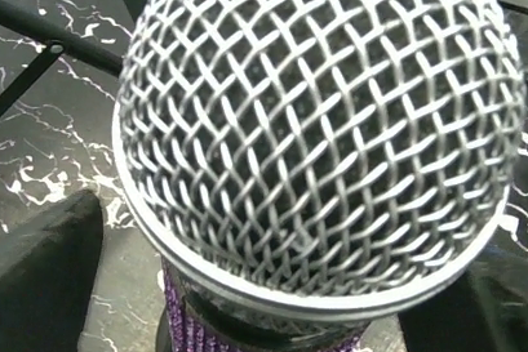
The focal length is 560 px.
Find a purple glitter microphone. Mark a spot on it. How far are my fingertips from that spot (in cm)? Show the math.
Where the fingertips would meet: at (240, 203), depth ≈ 14.9 cm
Purple glitter microphone: at (322, 105), depth ≈ 6.6 cm
Forward = object depth − fingertip depth = 6.6 − 14.9 = -8.3 cm
Right of the fingertips ≈ 1.1 cm
Down from the fingertips ≈ -2.1 cm
Distance = √(forward² + right² + down²) = √((-8.3)² + 1.1² + (-2.1)²) = 8.6 cm
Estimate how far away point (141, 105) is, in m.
0.07
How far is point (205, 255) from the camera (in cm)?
7.4
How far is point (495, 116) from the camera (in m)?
0.07
